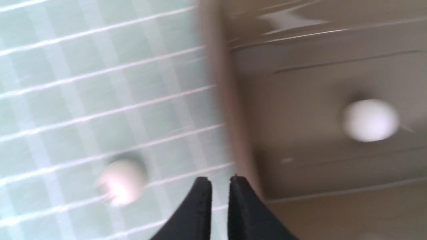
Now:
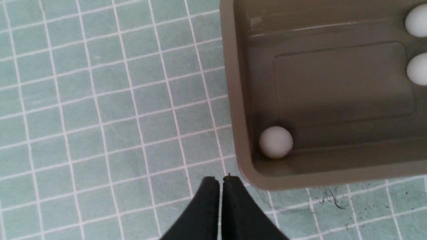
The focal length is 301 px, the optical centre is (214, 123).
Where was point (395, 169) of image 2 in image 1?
out of view
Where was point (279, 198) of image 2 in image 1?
out of view
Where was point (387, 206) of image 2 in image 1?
out of view
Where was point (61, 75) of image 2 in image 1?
out of view
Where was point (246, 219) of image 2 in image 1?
on the gripper
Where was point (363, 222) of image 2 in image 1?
out of view
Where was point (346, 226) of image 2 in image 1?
out of view
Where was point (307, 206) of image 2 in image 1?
out of view
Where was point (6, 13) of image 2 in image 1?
out of view
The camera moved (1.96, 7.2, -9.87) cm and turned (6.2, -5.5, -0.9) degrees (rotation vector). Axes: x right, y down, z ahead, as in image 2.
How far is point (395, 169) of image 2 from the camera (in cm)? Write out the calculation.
Match in image 1: out of view, so can't triangulate
Estimated depth ≈ 28.6 cm
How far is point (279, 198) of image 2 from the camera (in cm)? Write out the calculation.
Match in image 1: out of view, so can't triangulate
Estimated depth ≈ 37.1 cm
